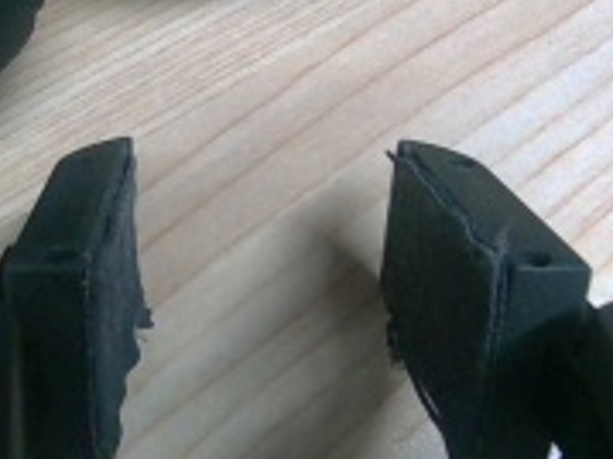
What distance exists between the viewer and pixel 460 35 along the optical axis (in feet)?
0.450

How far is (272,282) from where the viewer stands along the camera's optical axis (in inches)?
4.36

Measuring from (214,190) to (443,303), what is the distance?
0.046 m

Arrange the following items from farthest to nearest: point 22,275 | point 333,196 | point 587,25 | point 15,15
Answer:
1. point 587,25
2. point 333,196
3. point 15,15
4. point 22,275

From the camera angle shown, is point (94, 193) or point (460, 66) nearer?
point (94, 193)

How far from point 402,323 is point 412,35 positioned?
56 millimetres

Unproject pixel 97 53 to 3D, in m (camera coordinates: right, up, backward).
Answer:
(-0.037, 0.031, -0.125)

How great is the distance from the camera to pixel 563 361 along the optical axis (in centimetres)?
7.6

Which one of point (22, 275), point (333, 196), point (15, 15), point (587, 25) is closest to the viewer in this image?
point (22, 275)

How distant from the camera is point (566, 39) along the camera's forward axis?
5.51 inches

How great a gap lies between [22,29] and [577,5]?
0.101 m

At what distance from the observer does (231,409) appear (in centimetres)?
10.2

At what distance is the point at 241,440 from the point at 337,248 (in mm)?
32

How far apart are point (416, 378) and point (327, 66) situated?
0.056m

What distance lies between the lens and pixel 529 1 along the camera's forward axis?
0.143 m

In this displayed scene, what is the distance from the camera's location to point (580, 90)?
0.135 meters

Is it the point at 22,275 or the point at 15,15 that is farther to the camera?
the point at 15,15

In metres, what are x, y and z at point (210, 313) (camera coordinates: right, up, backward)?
(-0.014, -0.012, -0.107)

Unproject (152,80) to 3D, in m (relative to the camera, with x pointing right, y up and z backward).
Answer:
(-0.027, 0.026, -0.124)

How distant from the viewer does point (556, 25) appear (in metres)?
0.141

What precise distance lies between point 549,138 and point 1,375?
9.9 centimetres

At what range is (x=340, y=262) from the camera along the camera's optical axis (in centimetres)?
11.4

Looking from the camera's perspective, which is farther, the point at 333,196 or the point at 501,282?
the point at 333,196
